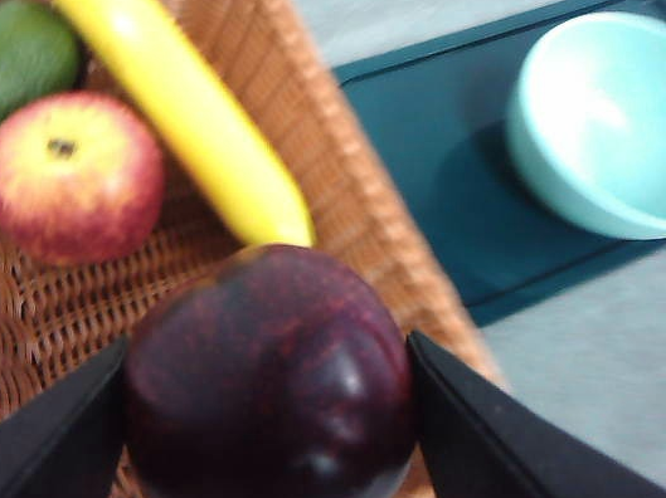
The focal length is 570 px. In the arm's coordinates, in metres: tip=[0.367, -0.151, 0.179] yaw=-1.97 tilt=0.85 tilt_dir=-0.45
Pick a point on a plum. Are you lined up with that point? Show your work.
Plum: pixel (271, 381)
Going straight down, the gripper lands at: (277, 350)
Error right in the picture ≈ -0.003 m
Error up in the picture ≈ -0.013 m
Picture right, in the arm's axes = (cos(yaw), sin(yaw)) = (cos(-1.97), sin(-1.97)) = (-0.389, -0.921)
Picture up, in the arm's axes = (-sin(yaw), cos(yaw)) = (0.921, -0.389)
Move = error right × picture right + error up × picture up = -0.003 × (-0.389, -0.921) + (-0.013) × (0.921, -0.389) = (-0.011, 0.008) m
Target = tip + move = (0.367, -0.151) + (-0.011, 0.008) = (0.356, -0.143) m
Length of the move = √((-0.011)² + 0.008²) = 0.014 m
Lined up (within 0.02 m)? 0.014 < 0.02, so yes
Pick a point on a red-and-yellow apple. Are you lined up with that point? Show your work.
Red-and-yellow apple: pixel (76, 176)
Going straight down, the gripper lands at: (277, 350)
Error right in the picture ≈ -0.070 m
Error up in the picture ≈ 0.081 m
Picture right, in the arm's axes = (cos(yaw), sin(yaw)) = (cos(-1.97), sin(-1.97)) = (-0.389, -0.921)
Picture up, in the arm's axes = (-sin(yaw), cos(yaw)) = (0.921, -0.389)
Move = error right × picture right + error up × picture up = -0.070 × (-0.389, -0.921) + 0.081 × (0.921, -0.389) = (0.102, 0.033) m
Target = tip + move = (0.367, -0.151) + (0.102, 0.033) = (0.469, -0.118) m
Length of the move = √(0.102² + 0.033²) = 0.107 m
Lined up (within 0.02 m)? 0.107 ≥ 0.02, so no
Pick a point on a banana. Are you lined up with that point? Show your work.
Banana: pixel (169, 98)
Going straight down, the gripper lands at: (277, 350)
Error right in the picture ≈ -0.042 m
Error up in the picture ≈ 0.135 m
Picture right, in the arm's axes = (cos(yaw), sin(yaw)) = (cos(-1.97), sin(-1.97)) = (-0.389, -0.921)
Picture up, in the arm's axes = (-sin(yaw), cos(yaw)) = (0.921, -0.389)
Move = error right × picture right + error up × picture up = -0.042 × (-0.389, -0.921) + 0.135 × (0.921, -0.389) = (0.141, -0.014) m
Target = tip + move = (0.367, -0.151) + (0.141, -0.014) = (0.508, -0.165) m
Length of the move = √(0.141² + (-0.014)²) = 0.142 m
Lined up (within 0.02 m)? 0.142 ≥ 0.02, so no
